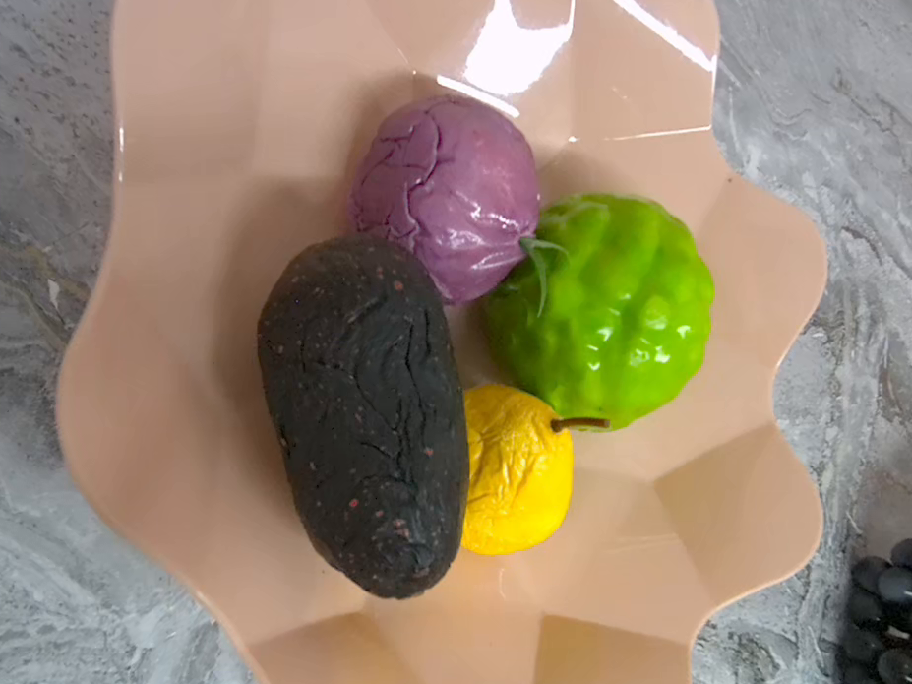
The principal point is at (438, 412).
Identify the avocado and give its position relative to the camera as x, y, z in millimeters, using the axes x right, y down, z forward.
(-17, -25, 163)
